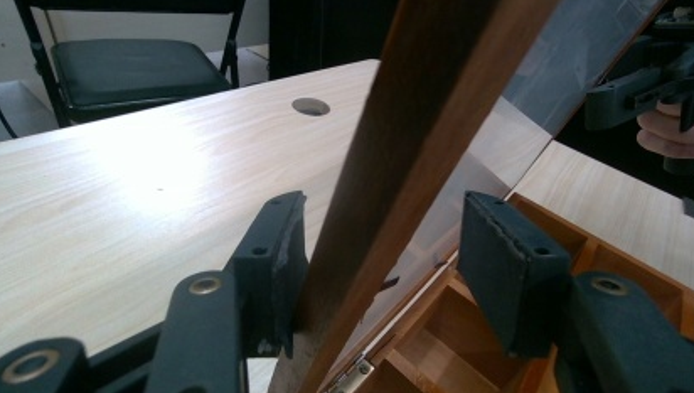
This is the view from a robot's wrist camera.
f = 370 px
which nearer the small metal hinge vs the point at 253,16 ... The small metal hinge.
